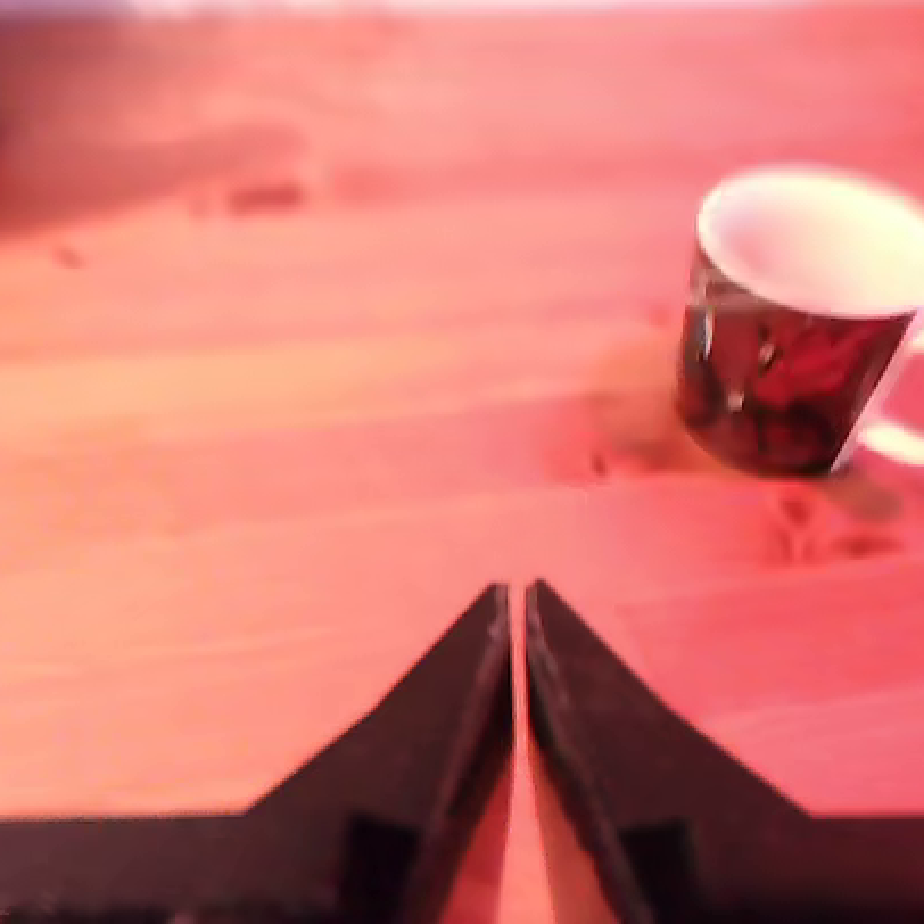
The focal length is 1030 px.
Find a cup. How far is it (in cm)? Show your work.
Position in the image: (822, 276)
Endpoints: (836, 171), (836, 469)
Span in the image = 469 - 171 = 298 px
Real span ≈ 10.4 cm
Depth = focal length * real span / span in the image = 1030 * 10.4 / 298 = 35.9 cm
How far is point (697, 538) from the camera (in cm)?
33.5
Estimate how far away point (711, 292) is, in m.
0.33
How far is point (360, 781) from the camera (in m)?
0.08
